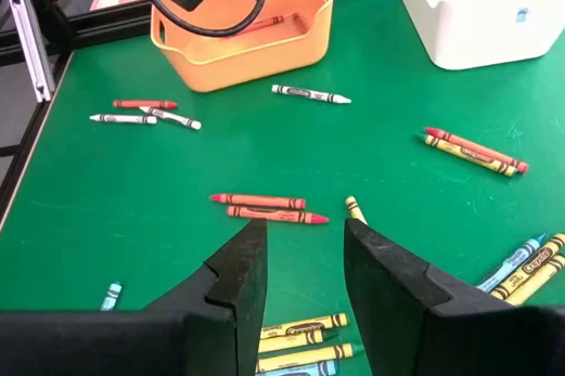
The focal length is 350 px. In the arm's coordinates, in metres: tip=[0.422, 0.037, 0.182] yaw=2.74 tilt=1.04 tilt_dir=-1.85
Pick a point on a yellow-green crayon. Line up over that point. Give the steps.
Yellow-green crayon: at (474, 157)
Where the gripper would land: (343, 354)
Offset right in the picture: about 0.132 m
Offset up in the picture: about 0.154 m
Picture right, in the arm's axes = (cos(yaw), sin(yaw)) = (cos(2.74), sin(2.74)) = (-0.920, 0.391)
Picture up, in the arm's axes = (-sin(yaw), cos(yaw)) = (-0.391, -0.920)
Move = offset right * picture right + offset up * picture up = 0.132 * (-0.920, 0.391) + 0.154 * (-0.391, -0.920) = (-0.182, -0.090) m
Target = tip + move = (0.422, 0.037) + (-0.182, -0.090) = (0.240, -0.053) m
Length of the move = sqrt((-0.182)^2 + (-0.090)^2) = 0.203 m
Lined up already (within 0.02 m)? 0.203 >= 0.02, so no
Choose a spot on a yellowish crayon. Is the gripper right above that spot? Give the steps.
Yellowish crayon: at (337, 352)
Where the gripper would land: (343, 354)
Offset right in the picture: about -0.004 m
Offset up in the picture: about 0.002 m
Picture right, in the arm's axes = (cos(yaw), sin(yaw)) = (cos(2.74), sin(2.74)) = (-0.920, 0.391)
Picture up, in the arm's axes = (-sin(yaw), cos(yaw)) = (-0.391, -0.920)
Move = offset right * picture right + offset up * picture up = -0.004 * (-0.920, 0.391) + 0.002 * (-0.391, -0.920) = (0.003, -0.003) m
Target = tip + move = (0.422, 0.037) + (0.003, -0.003) = (0.425, 0.034) m
Length of the move = sqrt(0.003^2 + (-0.003)^2) = 0.004 m
Lined up (within 0.02 m)? 0.004 < 0.02, so yes
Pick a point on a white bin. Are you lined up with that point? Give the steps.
White bin: at (487, 25)
Where the gripper would land: (343, 354)
Offset right in the picture: about 0.171 m
Offset up in the picture: about 0.271 m
Picture right, in the arm's axes = (cos(yaw), sin(yaw)) = (cos(2.74), sin(2.74)) = (-0.920, 0.391)
Picture up, in the arm's axes = (-sin(yaw), cos(yaw)) = (-0.391, -0.920)
Move = offset right * picture right + offset up * picture up = 0.171 * (-0.920, 0.391) + 0.271 * (-0.391, -0.920) = (-0.263, -0.182) m
Target = tip + move = (0.422, 0.037) + (-0.263, -0.182) = (0.159, -0.145) m
Length of the move = sqrt((-0.263)^2 + (-0.182)^2) = 0.320 m
Lined up (within 0.02 m)? 0.320 >= 0.02, so no
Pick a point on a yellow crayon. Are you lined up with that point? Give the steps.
Yellow crayon: at (554, 266)
Where the gripper would land: (343, 354)
Offset right in the picture: about 0.156 m
Offset up in the picture: about 0.052 m
Picture right, in the arm's axes = (cos(yaw), sin(yaw)) = (cos(2.74), sin(2.74)) = (-0.920, 0.391)
Picture up, in the arm's axes = (-sin(yaw), cos(yaw)) = (-0.391, -0.920)
Move = offset right * picture right + offset up * picture up = 0.156 * (-0.920, 0.391) + 0.052 * (-0.391, -0.920) = (-0.164, 0.013) m
Target = tip + move = (0.422, 0.037) + (-0.164, 0.013) = (0.258, 0.050) m
Length of the move = sqrt((-0.164)^2 + 0.013^2) = 0.165 m
Lined up (within 0.02 m)? 0.165 >= 0.02, so no
